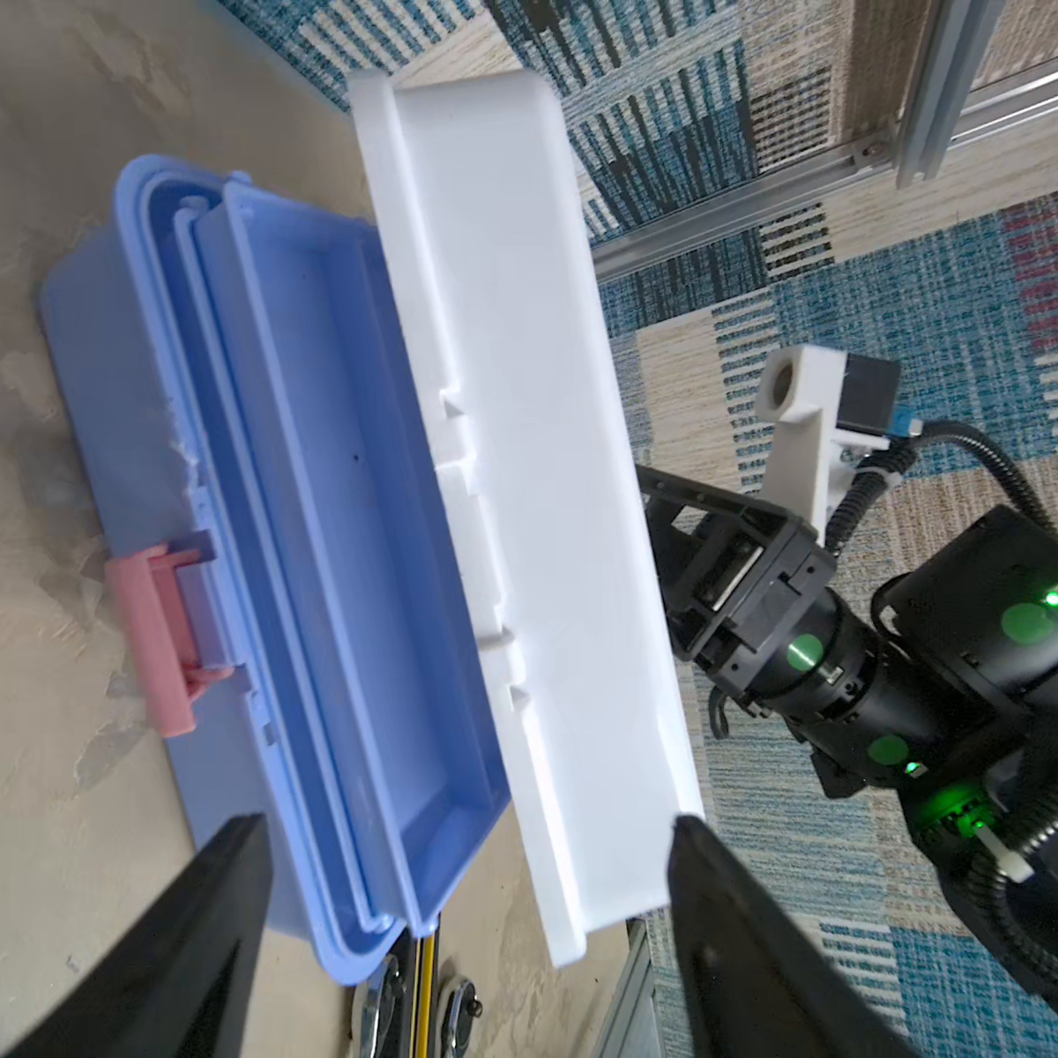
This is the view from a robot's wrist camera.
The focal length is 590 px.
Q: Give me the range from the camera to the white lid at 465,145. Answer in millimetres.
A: It's roughly 156 mm from the lens.
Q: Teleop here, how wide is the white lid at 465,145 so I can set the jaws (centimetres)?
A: About 5.2 cm.
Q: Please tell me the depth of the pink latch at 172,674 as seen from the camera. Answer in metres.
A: I'd estimate 0.169 m.
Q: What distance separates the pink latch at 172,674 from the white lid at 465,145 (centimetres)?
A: Around 15.8 cm, point to point.
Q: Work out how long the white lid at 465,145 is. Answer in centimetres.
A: About 22.6 cm, I think.
